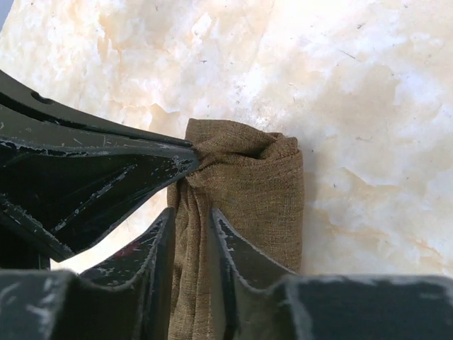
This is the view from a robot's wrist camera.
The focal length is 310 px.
how much further forward from fingertips to the cloth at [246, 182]
[centimeters] Reply in plain English.

Counting only the direction the gripper points, the cloth is ahead of the jaw tips by 2.2 cm.

aim check on the cloth, tolerance 5 cm
Reply YES or NO.

YES

